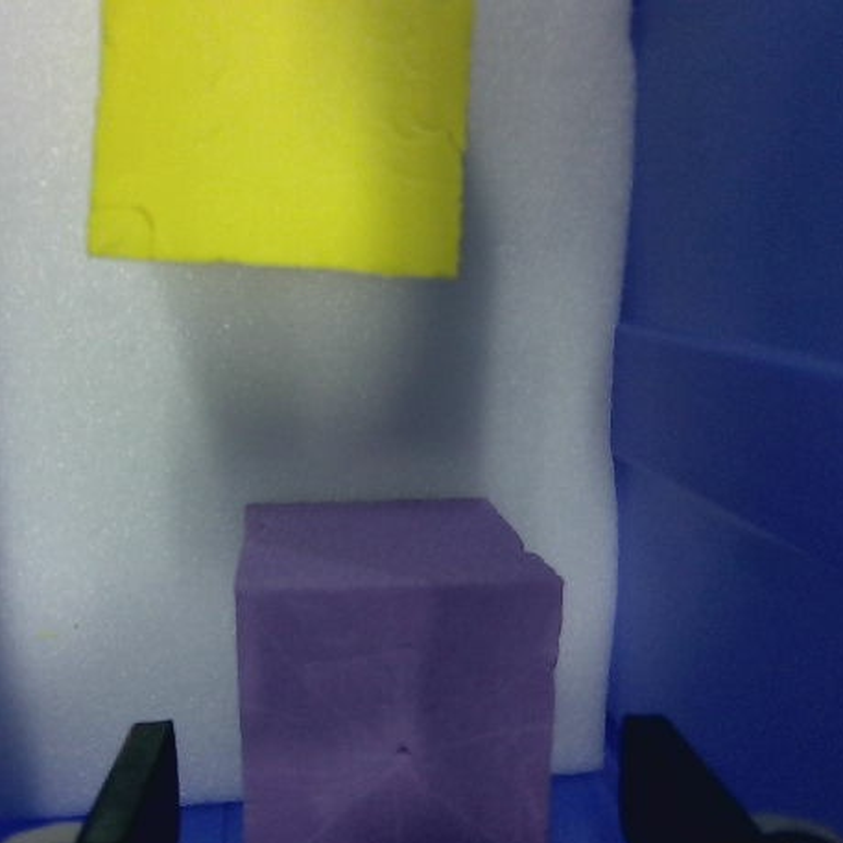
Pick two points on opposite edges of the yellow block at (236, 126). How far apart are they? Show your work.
Actual span: about 5.8 cm
Endpoints: (96, 118), (464, 140)
Span in the image = sqrt((464 - 96)^2 + (140 - 118)^2) = 369 px
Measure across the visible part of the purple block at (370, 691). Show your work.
Actual span: about 5.7 cm
Endpoints: (240, 696), (553, 686)
Span in the image = sqrt((553 - 240)^2 + (696 - 686)^2) = 313 px
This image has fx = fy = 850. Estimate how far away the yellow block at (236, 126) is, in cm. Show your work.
Distance = focal length * actual span / span in the image = 850 * 5.8 / 369 = 13.4 cm
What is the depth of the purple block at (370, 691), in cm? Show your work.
Distance = focal length * actual span / span in the image = 850 * 5.7 / 313 = 15.5 cm
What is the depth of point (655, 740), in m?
0.13
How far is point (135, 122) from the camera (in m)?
0.13
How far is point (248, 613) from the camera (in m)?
0.15
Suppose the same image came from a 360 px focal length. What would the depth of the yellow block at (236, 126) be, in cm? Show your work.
Distance = focal length * actual span / span in the image = 360 * 5.8 / 369 = 5.7 cm
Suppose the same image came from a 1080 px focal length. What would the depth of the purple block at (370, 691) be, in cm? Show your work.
Distance = focal length * actual span / span in the image = 1080 * 5.7 / 313 = 19.7 cm
